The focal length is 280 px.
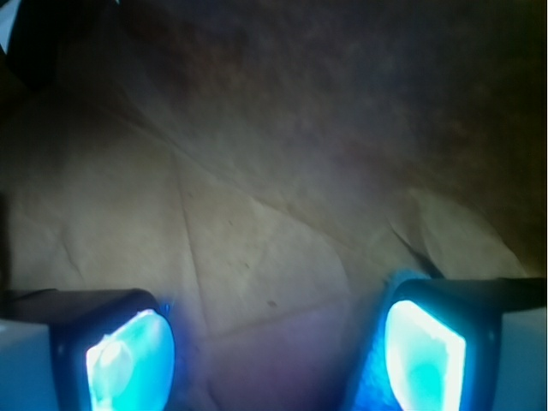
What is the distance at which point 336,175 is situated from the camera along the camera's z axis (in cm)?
8.9

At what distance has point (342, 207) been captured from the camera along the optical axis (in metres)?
0.089

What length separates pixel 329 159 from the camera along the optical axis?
0.295 feet

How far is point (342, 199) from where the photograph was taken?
0.089 meters

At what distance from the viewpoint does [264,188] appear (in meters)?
0.091

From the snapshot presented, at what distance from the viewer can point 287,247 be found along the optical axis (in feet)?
0.283

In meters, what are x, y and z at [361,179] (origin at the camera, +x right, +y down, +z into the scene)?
(0.032, -0.010, 0.089)

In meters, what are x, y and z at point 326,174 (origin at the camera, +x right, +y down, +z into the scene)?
(0.021, -0.011, 0.090)

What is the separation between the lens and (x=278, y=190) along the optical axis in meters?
0.090

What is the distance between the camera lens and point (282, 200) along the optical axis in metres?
0.090

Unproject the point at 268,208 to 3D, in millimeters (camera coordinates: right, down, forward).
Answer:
(3, 0, 91)

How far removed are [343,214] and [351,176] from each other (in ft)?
0.040

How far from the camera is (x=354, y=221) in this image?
88mm
